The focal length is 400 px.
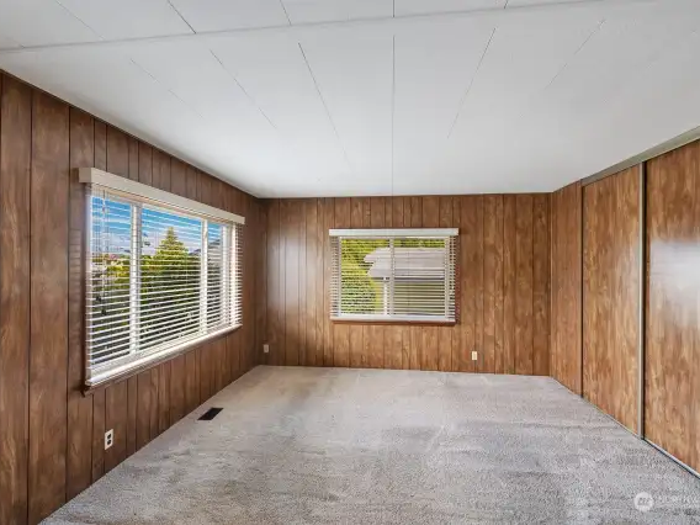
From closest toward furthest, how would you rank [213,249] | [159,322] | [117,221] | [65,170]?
[65,170]
[117,221]
[159,322]
[213,249]

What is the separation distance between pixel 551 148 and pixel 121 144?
305 cm

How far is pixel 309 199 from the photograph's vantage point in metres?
5.25

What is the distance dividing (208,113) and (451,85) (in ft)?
4.43

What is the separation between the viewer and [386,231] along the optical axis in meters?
5.07

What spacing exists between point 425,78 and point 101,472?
9.65 ft

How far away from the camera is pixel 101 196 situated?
2.44m

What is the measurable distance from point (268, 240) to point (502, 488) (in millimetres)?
3853

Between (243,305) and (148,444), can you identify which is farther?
(243,305)

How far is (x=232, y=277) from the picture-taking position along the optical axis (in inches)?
177

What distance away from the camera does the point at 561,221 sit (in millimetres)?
4632

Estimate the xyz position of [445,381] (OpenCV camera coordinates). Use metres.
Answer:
(1.09, 1.36, 4.67)

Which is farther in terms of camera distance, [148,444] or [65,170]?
[148,444]

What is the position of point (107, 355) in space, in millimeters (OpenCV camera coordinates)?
(-1557, 597, 2537)

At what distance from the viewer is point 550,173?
3900 mm

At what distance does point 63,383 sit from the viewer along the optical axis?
2181 mm

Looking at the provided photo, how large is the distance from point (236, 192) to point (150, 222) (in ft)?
5.36

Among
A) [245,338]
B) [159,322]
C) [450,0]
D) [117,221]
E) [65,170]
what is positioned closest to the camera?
[450,0]

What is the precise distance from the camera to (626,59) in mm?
1714

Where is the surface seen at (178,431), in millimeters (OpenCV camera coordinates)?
(-1365, 1342, 3150)

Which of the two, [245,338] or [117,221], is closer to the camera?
[117,221]

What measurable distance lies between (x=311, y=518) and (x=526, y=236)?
404cm

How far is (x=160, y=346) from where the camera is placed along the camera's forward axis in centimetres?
313
